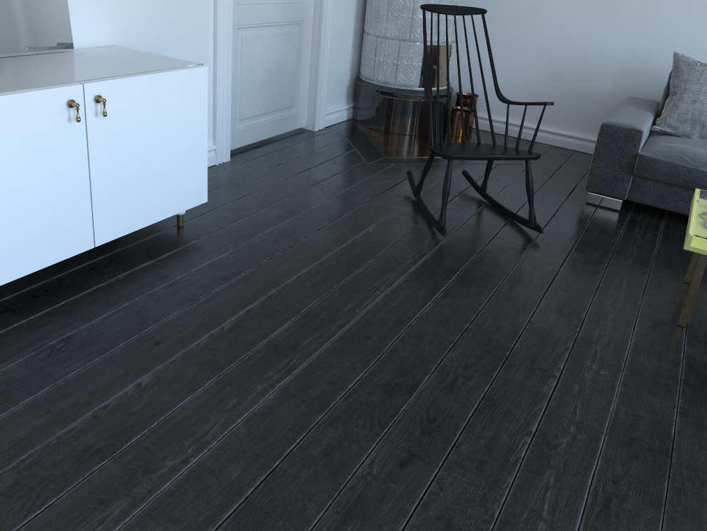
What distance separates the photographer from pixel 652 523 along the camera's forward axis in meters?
1.57

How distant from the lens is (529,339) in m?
2.23

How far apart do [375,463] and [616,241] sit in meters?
1.99

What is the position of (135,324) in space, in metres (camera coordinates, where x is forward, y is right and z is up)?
(2.09, -0.73, -0.19)

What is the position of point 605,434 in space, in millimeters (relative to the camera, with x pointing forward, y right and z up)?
(1830, 722, -480)

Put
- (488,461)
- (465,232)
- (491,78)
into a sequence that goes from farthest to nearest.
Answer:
(491,78) > (465,232) > (488,461)

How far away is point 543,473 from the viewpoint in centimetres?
168

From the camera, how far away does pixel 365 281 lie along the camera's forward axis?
249 cm

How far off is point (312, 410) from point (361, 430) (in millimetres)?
155

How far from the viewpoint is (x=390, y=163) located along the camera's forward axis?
3.85 metres

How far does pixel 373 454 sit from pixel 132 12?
222cm

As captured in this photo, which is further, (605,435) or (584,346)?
(584,346)

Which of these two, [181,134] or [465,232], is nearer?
[181,134]

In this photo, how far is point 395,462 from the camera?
166 cm

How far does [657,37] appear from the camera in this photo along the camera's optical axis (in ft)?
13.0

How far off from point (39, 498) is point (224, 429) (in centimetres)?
45

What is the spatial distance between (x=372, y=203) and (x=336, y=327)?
120 cm

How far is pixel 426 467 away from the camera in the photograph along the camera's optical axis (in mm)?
1657

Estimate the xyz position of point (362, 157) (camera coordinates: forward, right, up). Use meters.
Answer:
(3.91, 0.06, 0.69)

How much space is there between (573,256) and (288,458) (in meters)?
1.79

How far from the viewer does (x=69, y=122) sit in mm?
2005

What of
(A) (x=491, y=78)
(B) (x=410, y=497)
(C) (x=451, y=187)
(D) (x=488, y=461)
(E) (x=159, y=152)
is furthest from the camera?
(A) (x=491, y=78)

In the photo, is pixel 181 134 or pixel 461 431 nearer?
pixel 461 431
